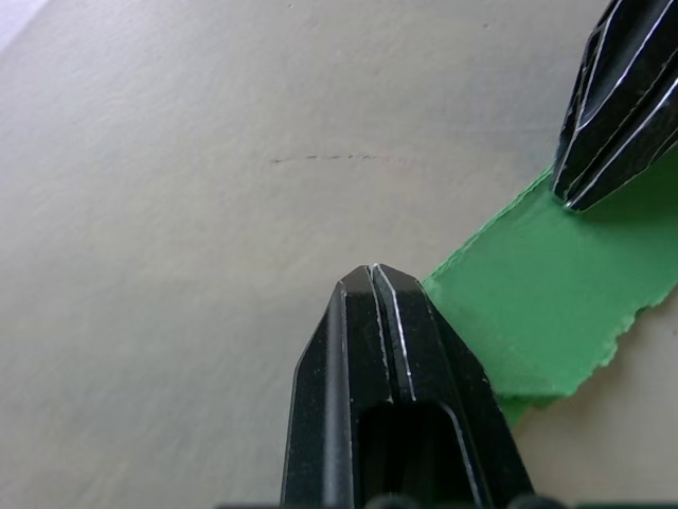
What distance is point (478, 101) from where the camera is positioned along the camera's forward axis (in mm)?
131

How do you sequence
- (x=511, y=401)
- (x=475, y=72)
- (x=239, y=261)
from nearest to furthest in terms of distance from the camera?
(x=511, y=401) → (x=239, y=261) → (x=475, y=72)

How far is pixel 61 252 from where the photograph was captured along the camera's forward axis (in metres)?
0.12

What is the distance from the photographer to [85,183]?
127mm

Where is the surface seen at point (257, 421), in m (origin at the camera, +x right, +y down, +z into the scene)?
(-0.018, 0.037, 0.090)

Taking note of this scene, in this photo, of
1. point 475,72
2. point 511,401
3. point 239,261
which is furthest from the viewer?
point 475,72

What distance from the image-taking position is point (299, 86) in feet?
0.46

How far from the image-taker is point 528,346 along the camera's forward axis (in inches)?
3.70

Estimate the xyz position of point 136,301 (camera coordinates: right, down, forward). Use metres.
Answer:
(-0.053, 0.012, 0.106)

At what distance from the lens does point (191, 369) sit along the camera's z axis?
0.318 feet

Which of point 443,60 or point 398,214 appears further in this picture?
point 443,60

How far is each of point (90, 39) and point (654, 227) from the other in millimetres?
204

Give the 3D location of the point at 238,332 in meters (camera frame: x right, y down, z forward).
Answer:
(-0.024, 0.019, 0.100)

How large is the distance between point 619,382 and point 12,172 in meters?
0.18

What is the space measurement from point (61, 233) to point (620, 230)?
0.501 feet

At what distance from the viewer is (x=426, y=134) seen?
0.13 meters

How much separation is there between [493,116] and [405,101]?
0.03 metres

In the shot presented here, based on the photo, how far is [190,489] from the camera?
85 millimetres

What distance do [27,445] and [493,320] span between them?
4.30 inches

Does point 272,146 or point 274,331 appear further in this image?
point 272,146

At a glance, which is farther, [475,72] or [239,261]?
[475,72]

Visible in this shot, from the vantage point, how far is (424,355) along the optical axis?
64 mm

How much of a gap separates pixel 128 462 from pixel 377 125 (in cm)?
11.0
